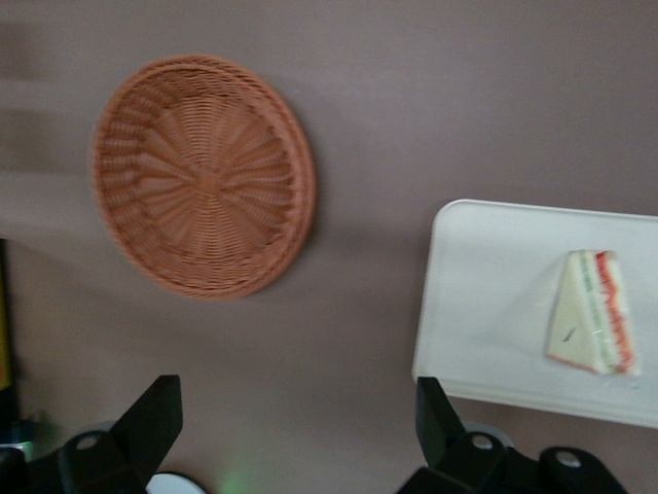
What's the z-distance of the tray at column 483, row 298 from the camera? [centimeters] 50.9cm.
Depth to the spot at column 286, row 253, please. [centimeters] 48.4cm.
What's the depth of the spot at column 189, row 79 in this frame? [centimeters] 47.0cm.
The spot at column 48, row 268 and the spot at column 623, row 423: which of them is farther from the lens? The spot at column 48, row 268.
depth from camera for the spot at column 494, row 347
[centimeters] 52.1cm.
